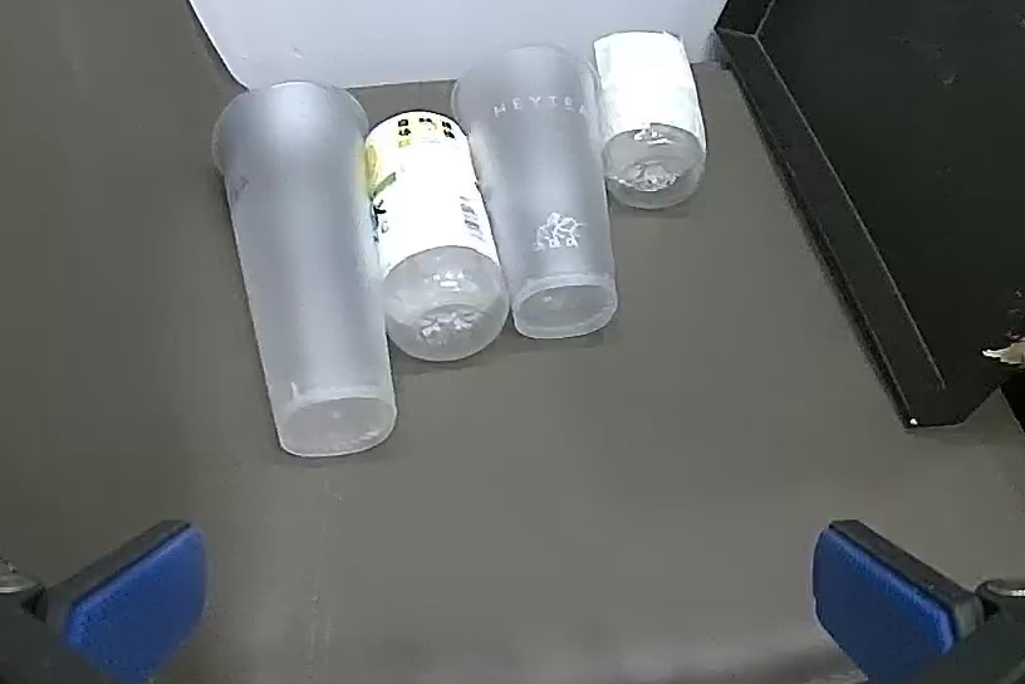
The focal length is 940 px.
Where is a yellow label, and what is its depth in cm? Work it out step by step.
Location: (427, 234)
Endpoints: (371, 200), (475, 181)
Span in pixels = √((475 - 371)² + (200 - 181)²) = 106 px
Real span ≈ 5.1 cm
Depth = focal length · real span / span in pixels = 940 · 5.1 / 106 = 45.2 cm
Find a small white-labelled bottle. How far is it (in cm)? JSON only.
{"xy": [648, 122], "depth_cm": 47.5}
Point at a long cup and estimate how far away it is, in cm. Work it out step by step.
Location: (308, 258)
Endpoints: (242, 277), (381, 261)
Span in pixels = √((381 - 242)² + (277 - 261)²) = 140 px
Real span ≈ 6.5 cm
Depth = focal length · real span / span in pixels = 940 · 6.5 / 140 = 43.6 cm
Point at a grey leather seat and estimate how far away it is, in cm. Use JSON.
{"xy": [587, 473], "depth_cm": 41.7}
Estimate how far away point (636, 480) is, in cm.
41.6
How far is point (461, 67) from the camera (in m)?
0.61
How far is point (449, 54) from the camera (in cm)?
60.2
